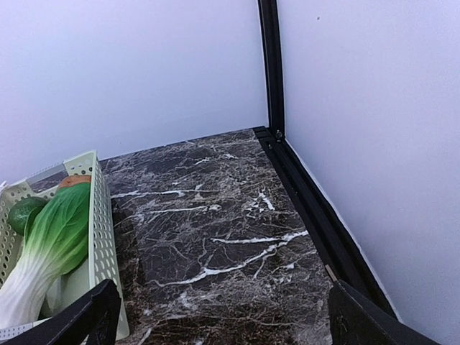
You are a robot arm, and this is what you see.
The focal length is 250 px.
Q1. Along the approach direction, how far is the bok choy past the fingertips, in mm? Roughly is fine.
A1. 104 millimetres

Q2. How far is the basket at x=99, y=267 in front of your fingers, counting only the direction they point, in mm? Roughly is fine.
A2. 75 millimetres

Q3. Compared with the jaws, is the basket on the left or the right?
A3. Left

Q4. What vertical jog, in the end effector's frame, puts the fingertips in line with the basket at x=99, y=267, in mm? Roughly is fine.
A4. 74 millimetres down

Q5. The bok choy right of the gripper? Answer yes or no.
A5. No

